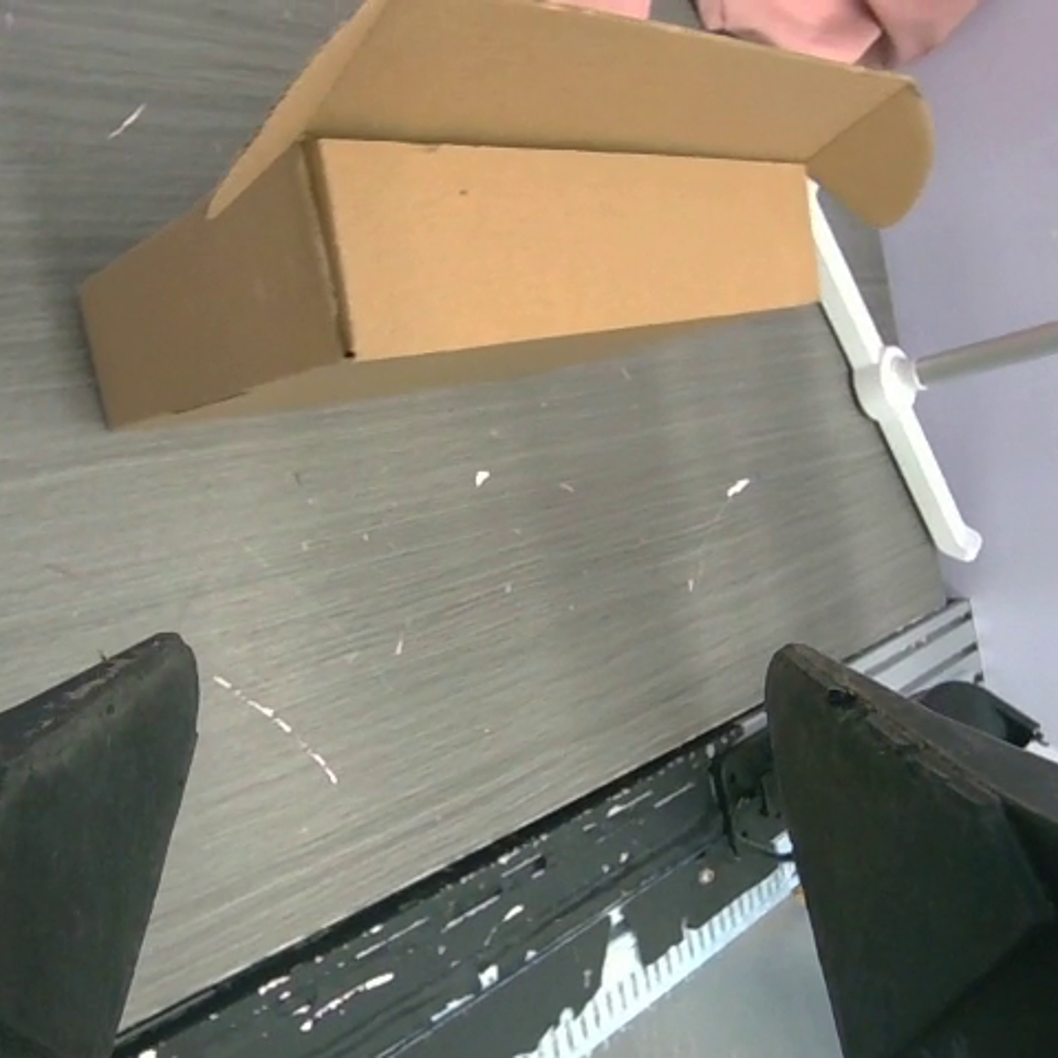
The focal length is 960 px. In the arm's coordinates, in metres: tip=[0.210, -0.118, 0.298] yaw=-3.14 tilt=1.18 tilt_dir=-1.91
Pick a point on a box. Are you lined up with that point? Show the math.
Box: at (510, 192)
Where the gripper would land, going straight down: (18, 684)
Offset right in the picture ≈ 0.085 m
Offset up in the picture ≈ 0.151 m
Picture right, in the arm's axes = (cos(yaw), sin(yaw)) = (cos(-3.14), sin(-3.14)) = (-1.000, -0.002)
Picture up, in the arm's axes = (-sin(yaw), cos(yaw)) = (0.002, -1.000)
Move = offset right · picture right + offset up · picture up = 0.085 · (-1.000, -0.002) + 0.151 · (0.002, -1.000) = (-0.085, -0.151) m
Goal = tip + move = (0.210, -0.118) + (-0.085, -0.151) = (0.125, -0.269) m
Length of the move = √((-0.085)² + (-0.151)²) = 0.173 m
Lined up (within 0.02 m)? 0.173 ≥ 0.02, so no
